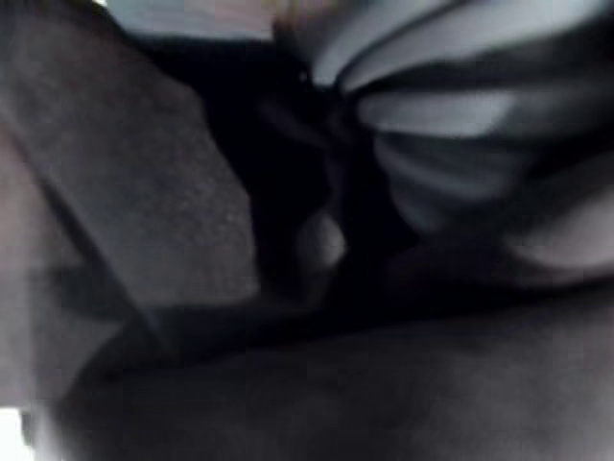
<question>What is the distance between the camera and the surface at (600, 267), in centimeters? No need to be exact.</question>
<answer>6</answer>
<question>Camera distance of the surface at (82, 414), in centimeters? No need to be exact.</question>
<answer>5</answer>
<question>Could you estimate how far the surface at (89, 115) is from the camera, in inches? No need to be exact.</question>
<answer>3</answer>
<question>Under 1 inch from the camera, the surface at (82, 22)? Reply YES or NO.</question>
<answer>NO</answer>
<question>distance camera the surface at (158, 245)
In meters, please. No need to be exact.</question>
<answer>0.06</answer>
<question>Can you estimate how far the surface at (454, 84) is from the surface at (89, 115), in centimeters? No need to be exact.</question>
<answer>8</answer>
